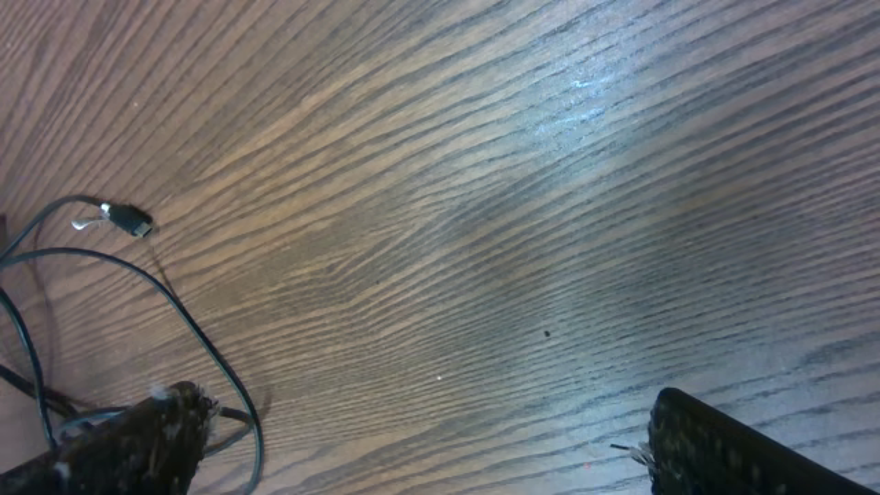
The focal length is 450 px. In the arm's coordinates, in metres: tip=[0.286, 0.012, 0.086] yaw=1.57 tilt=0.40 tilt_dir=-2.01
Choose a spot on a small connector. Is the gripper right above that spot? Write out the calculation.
Small connector: pixel (132, 220)
Going straight down, the gripper lands at: (522, 273)
Error right in the picture: about -0.230 m
Error up in the picture: about 0.004 m
Picture right, in the arm's axes = (cos(yaw), sin(yaw)) = (cos(1.57), sin(1.57)) = (0.001, 1.000)
Picture up, in the arm's axes = (-sin(yaw), cos(yaw)) = (-1.000, 0.001)
Move = error right * picture right + error up * picture up = -0.230 * (0.001, 1.000) + 0.004 * (-1.000, 0.001) = (-0.004, -0.230) m
New position = tip + move = (0.286, 0.012) + (-0.004, -0.230) = (0.282, -0.218) m
Length of the move = sqrt((-0.004)^2 + (-0.230)^2) = 0.230 m
Lined up (within 0.02 m)? 0.230 >= 0.02, so no
